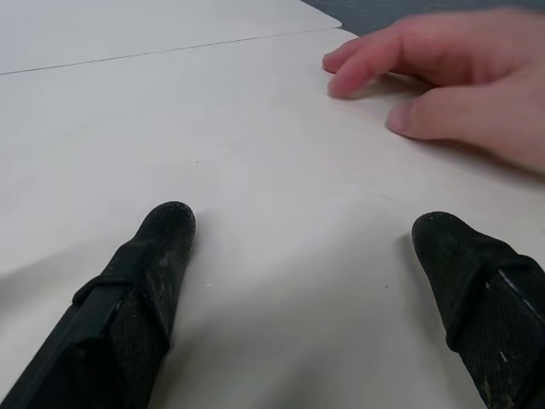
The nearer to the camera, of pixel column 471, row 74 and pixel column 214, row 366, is pixel column 214, row 366.
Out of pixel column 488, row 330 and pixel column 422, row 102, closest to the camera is pixel column 488, row 330.
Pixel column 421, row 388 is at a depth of 3.2 inches.
